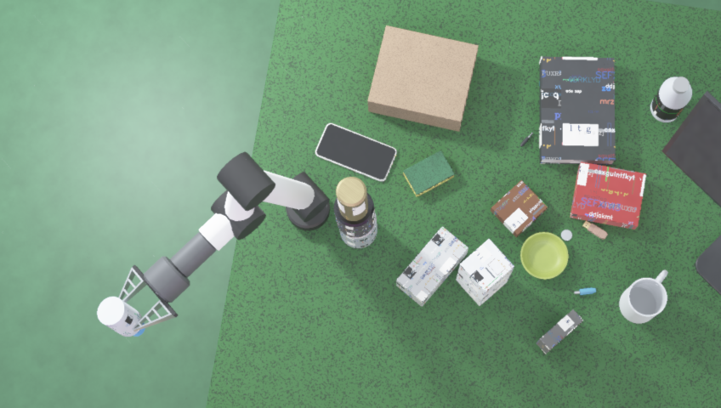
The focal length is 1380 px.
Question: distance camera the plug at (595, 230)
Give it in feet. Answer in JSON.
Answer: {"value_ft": 8.9}

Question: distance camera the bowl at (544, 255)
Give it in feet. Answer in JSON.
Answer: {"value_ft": 8.9}

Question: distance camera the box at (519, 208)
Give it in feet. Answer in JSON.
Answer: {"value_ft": 8.9}

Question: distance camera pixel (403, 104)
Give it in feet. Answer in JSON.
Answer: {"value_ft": 8.9}

